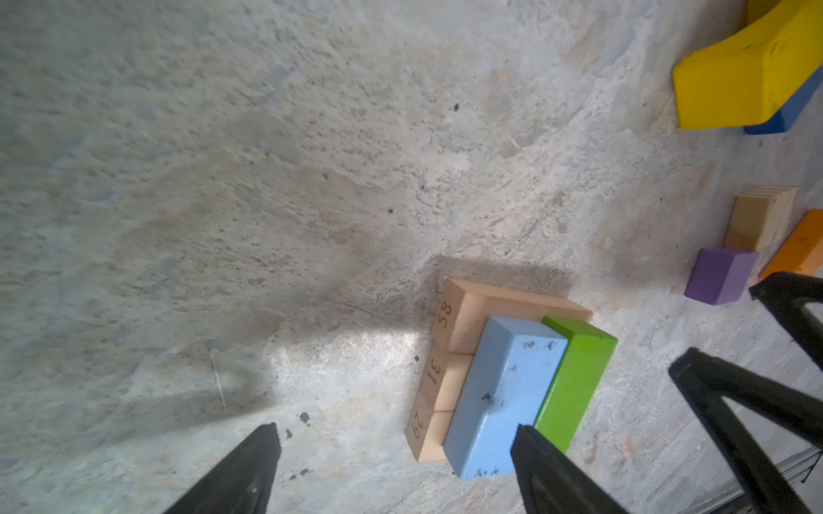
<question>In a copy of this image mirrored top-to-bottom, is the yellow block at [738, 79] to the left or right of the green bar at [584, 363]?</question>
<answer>right</answer>
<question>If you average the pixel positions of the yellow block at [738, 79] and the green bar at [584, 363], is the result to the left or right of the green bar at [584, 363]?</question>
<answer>right</answer>
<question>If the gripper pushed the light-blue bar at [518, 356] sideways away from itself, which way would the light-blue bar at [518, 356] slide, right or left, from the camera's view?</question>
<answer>right</answer>
